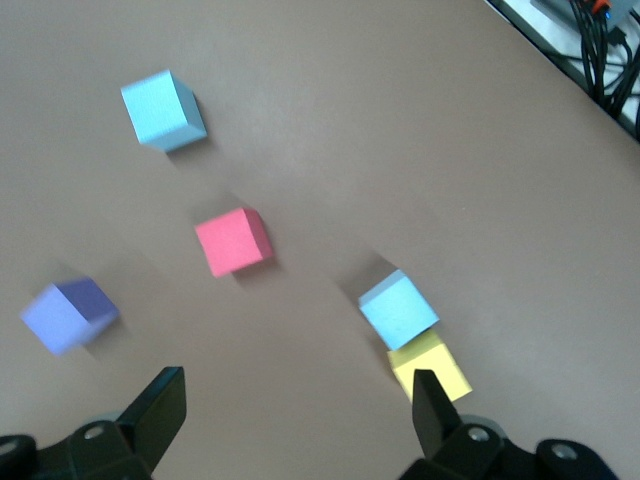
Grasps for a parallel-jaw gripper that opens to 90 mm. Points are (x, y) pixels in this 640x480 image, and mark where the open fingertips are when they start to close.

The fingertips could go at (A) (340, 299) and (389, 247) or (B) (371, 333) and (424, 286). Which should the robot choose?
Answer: B

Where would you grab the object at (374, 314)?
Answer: [[366, 327], [426, 286]]

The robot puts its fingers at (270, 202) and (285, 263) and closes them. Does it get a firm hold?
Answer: No

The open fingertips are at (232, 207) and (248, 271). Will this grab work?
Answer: Yes

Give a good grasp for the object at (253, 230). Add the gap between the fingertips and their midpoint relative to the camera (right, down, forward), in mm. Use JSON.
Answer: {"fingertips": [[239, 204], [240, 275]], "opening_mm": 82, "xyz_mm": [-97, -5, 451]}

